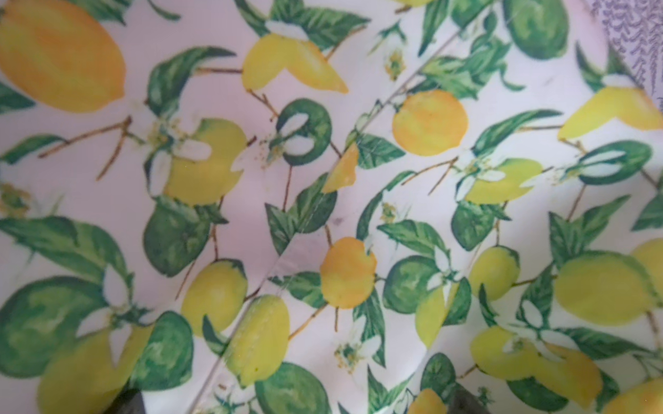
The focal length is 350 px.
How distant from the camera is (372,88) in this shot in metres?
0.110

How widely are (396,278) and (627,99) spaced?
0.272 feet

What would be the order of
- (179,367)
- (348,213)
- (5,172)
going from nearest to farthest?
(5,172) < (179,367) < (348,213)

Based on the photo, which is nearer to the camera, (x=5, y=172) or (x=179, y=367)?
(x=5, y=172)

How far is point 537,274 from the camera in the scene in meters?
0.133

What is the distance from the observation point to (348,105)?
110 millimetres

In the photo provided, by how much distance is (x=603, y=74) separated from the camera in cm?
10.4

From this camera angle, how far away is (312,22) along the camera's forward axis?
0.097 m

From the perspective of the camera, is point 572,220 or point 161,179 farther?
point 572,220

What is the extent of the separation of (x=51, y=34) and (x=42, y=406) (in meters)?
0.078

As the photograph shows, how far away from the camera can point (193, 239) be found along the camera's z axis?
0.093 meters

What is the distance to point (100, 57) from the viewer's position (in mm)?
74

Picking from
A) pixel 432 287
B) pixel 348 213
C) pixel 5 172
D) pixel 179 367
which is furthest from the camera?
pixel 432 287

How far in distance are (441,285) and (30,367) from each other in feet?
0.426

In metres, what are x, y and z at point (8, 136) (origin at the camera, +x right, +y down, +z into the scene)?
(-0.068, -0.014, 0.068)

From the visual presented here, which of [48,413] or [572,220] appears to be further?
[572,220]

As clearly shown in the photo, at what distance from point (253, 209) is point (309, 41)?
0.048 meters

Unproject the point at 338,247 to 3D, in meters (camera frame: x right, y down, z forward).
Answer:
(0.001, 0.013, 0.119)

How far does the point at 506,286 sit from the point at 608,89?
70mm

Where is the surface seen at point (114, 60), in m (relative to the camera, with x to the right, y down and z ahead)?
(-0.050, -0.032, 0.076)

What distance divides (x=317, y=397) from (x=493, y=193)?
0.298ft

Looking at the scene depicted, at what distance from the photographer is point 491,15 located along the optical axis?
95 mm

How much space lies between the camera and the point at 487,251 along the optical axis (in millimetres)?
144
